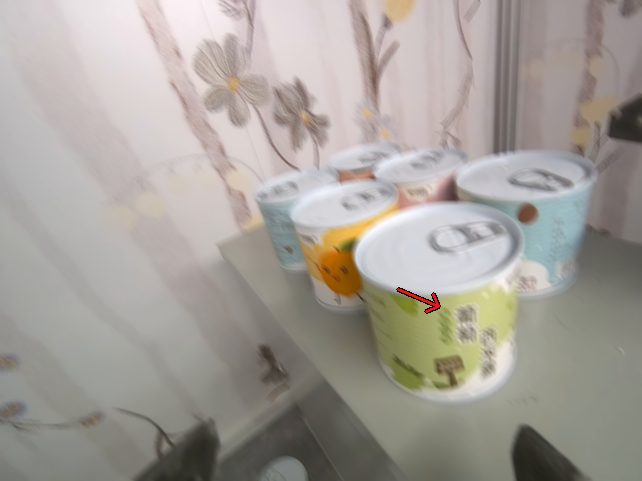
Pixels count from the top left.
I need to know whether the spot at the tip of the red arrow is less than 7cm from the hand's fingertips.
Yes.
